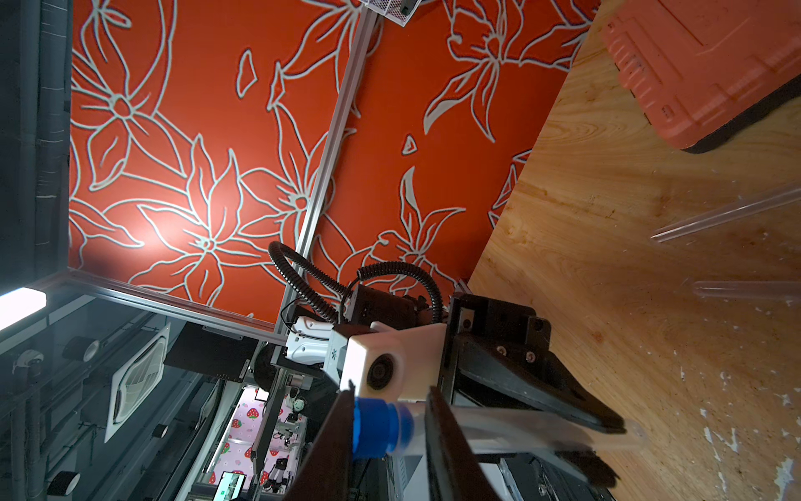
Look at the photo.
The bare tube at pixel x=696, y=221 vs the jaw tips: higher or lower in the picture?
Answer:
higher
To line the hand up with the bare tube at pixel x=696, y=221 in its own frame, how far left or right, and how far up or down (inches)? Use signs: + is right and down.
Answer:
[12.4, 0.9]
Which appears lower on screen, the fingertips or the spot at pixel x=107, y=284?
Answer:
the fingertips
